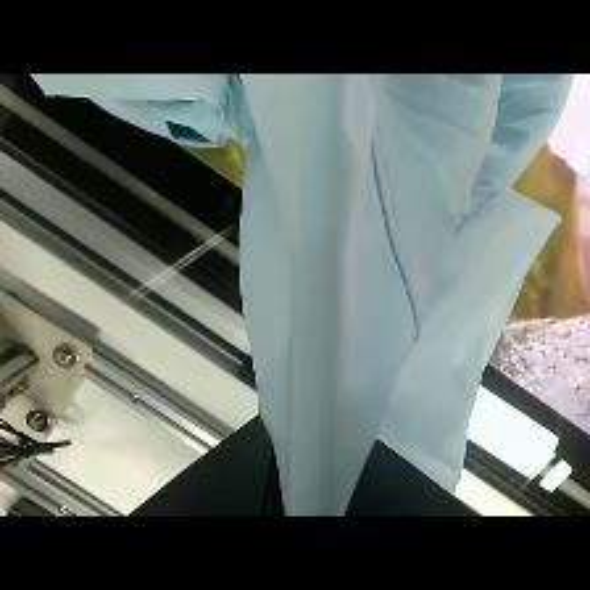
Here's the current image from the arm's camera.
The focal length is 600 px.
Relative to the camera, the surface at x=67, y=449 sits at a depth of 524 mm.
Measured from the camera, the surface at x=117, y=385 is 496 mm away.
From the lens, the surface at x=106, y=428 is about 512 mm away.
